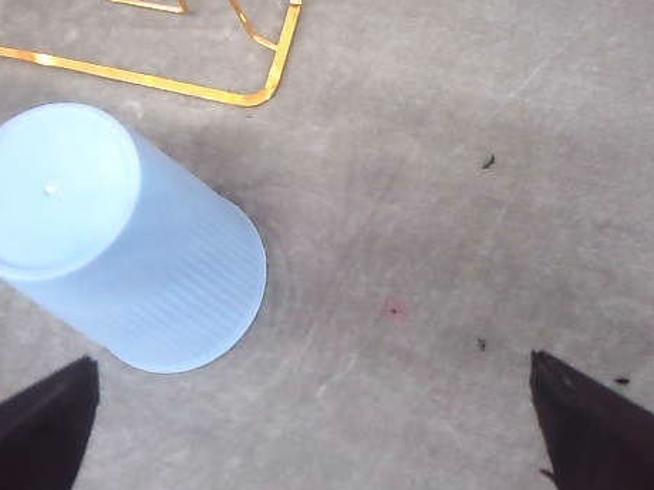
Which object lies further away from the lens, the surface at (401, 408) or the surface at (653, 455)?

surface at (401, 408)

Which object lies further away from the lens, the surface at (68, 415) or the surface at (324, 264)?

surface at (324, 264)

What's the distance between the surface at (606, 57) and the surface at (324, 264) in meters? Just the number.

0.159

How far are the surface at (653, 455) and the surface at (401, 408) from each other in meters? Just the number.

0.178

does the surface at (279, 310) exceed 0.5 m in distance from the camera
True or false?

False.

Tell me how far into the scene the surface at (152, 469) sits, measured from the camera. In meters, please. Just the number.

0.267

